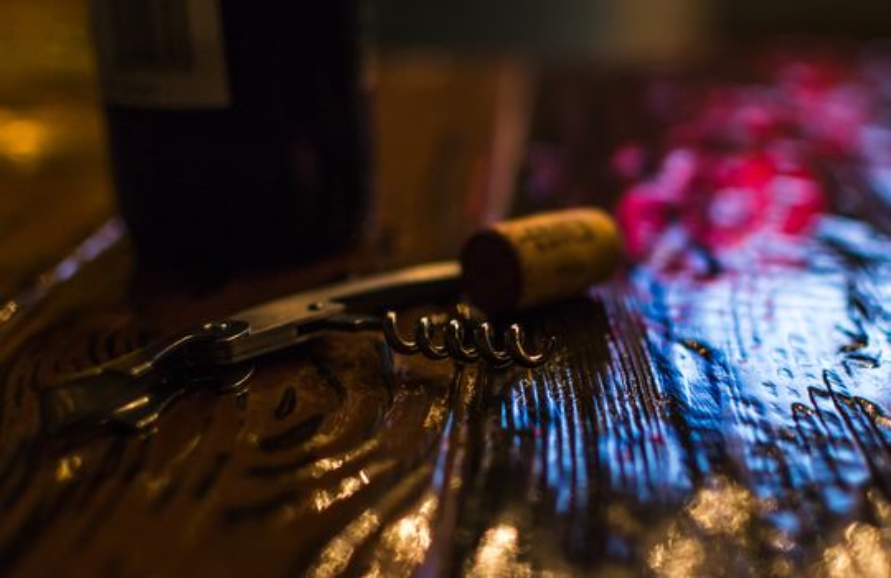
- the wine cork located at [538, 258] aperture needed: 0.8 in
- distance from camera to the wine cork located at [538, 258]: 13.3 in
